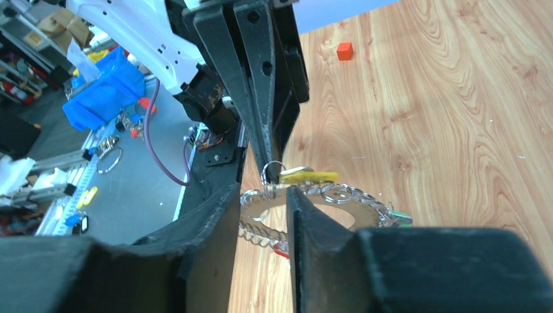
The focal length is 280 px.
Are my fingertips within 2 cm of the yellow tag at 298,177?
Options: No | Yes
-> No
